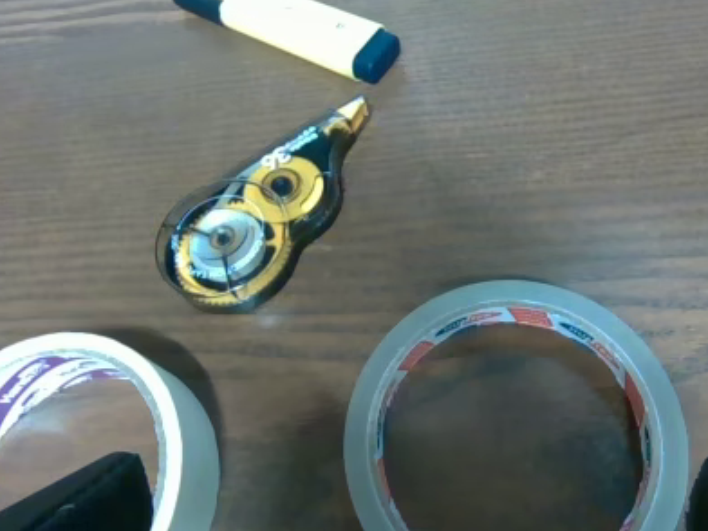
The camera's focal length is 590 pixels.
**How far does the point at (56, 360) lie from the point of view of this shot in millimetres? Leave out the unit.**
192

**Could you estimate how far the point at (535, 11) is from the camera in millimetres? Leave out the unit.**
247

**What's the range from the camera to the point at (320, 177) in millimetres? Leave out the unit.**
216

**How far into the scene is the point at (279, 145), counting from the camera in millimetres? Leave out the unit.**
225

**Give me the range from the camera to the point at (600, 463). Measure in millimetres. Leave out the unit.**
159

